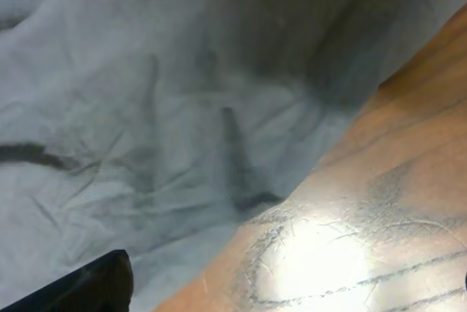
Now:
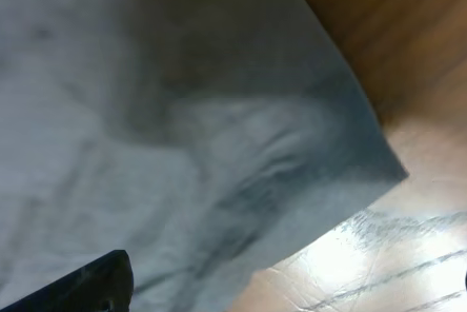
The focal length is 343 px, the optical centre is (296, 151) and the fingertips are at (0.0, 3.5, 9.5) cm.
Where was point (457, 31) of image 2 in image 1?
out of view
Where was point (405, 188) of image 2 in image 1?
[427, 190]
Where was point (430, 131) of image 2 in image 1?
[450, 144]
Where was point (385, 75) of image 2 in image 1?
[418, 96]
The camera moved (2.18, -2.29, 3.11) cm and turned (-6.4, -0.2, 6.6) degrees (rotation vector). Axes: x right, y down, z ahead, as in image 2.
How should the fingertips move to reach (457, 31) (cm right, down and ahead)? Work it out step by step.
In image 1: out of view, so can't triangulate
Estimated depth ≈ 12.5 cm
Right of the camera = (x - centre x) · depth / focal length = (457 - 296) · 12.5 / 343 = 5.9 cm
Down from the camera = (y - centre y) · depth / focal length = (31 - 151) · 12.5 / 343 = -4.4 cm
From the fingertips = (right, down, depth) - fingertips = (5.9, -4.4, 12.5) - (0.0, 3.5, 9.5) = (5.9, -7.9, 3.0) cm
Between the fingers? no
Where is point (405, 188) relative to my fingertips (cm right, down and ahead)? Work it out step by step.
In image 1: (427, 190)
Lens distortion: small
Corrected for the turn = (427, 190) rotated by (6.4, 0.2, -6.6) degrees = (429, 136)
Shift in y = 136 - 188 = -52 px
Pixels from centre = 136 - 151 = -15 px
Depth = (focal length · move down - pixels from centre · move ahead) / shift = (343 · (-2.29) - (-15) · 3.11) / (-52) = (-785.47 - (-46.65)) / (-52) = -738.82 / (-52) = 14.2 cm
Right of the camera = (x - centre x) · depth / focal length = (405 - 296) · 14.2 / 343 = 4.5 cm
Down from the camera = (y - centre y) · depth / focal length = (188 - 151) · 14.2 / 343 = 1.5 cm
From the fingertips = (right, down, depth) - fingertips = (4.5, 1.5, 14.2) - (0.0, 3.5, 9.5) = (4.5, -2.0, 4.7) cm
Between the fingers? no
